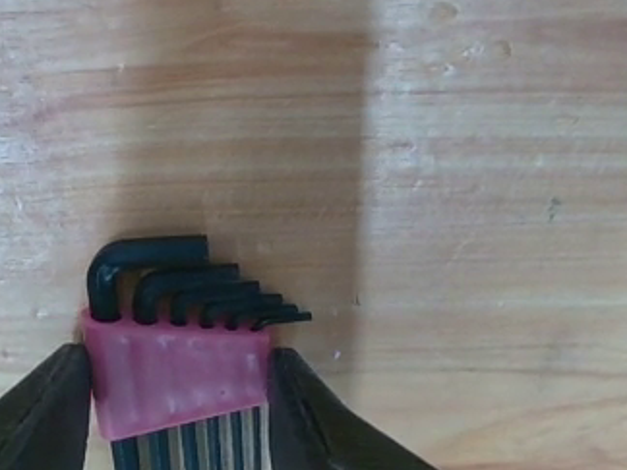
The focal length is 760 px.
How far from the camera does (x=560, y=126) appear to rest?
0.440 feet

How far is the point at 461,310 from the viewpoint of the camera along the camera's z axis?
0.487ft

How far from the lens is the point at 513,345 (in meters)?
0.153

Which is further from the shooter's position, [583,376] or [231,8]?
[583,376]

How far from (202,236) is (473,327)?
2.19 inches

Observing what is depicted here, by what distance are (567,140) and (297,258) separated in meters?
0.051

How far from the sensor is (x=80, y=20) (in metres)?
0.118

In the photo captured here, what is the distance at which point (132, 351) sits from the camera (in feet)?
0.450

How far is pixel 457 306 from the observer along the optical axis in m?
0.148

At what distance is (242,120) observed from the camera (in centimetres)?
12.8

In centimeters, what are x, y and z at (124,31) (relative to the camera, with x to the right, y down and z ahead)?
(-3.1, -3.3, 12.0)

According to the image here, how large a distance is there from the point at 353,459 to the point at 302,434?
1.1cm

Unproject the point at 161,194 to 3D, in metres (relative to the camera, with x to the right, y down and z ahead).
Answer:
(-0.027, -0.007, 0.132)

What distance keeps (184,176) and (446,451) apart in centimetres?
8.2

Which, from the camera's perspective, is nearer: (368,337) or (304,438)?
(304,438)

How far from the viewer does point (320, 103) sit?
12.8 centimetres

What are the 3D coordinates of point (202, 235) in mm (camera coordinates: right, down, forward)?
(-20, 0, 136)

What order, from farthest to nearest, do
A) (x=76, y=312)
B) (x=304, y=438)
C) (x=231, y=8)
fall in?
(x=76, y=312) → (x=231, y=8) → (x=304, y=438)

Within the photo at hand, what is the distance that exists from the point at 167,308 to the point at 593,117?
0.267 ft

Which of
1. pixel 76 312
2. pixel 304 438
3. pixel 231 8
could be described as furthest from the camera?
pixel 76 312

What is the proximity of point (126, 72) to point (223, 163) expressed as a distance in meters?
0.022

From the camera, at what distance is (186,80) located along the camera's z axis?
0.407ft

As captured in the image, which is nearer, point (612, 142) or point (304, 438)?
point (304, 438)
